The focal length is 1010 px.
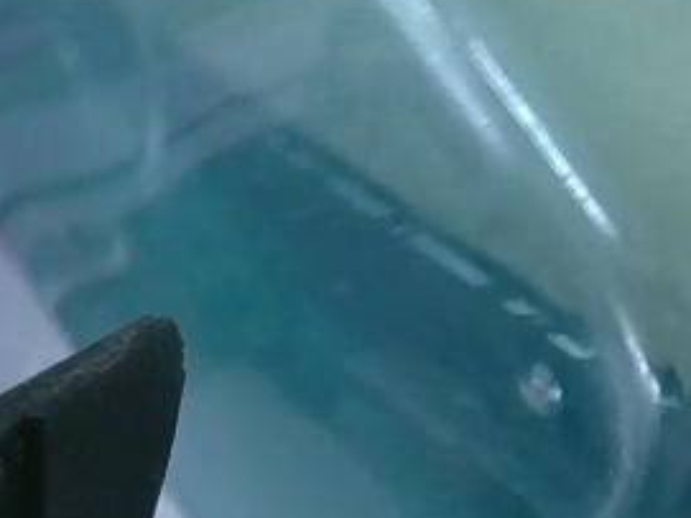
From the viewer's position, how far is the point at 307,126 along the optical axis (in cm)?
30.6

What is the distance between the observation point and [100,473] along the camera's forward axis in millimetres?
123

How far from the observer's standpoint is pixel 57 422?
11.2 centimetres

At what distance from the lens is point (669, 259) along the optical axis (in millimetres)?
223

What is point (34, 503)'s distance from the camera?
10.7 centimetres

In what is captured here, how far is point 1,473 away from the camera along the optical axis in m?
0.099

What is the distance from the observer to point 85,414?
0.119 m
